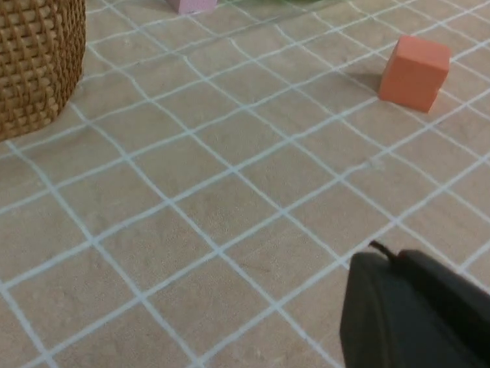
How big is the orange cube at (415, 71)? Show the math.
Actual size ~ 4.9 cm
Endpoints: (405, 106), (425, 40)
Size in pixels = sqrt((425 - 405)**2 + (106 - 40)**2) = 69 px
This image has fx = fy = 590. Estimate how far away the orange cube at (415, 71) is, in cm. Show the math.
Distance from the camera = focal length * actual size / size in pixels = 590 * 4.9 / 69 = 41.9 cm
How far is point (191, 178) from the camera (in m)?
0.336
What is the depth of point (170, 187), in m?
0.328
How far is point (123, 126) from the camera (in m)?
0.366
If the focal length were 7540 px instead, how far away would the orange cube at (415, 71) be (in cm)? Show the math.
Distance from the camera = focal length * actual size / size in pixels = 7540 * 4.9 / 69 = 535.4 cm
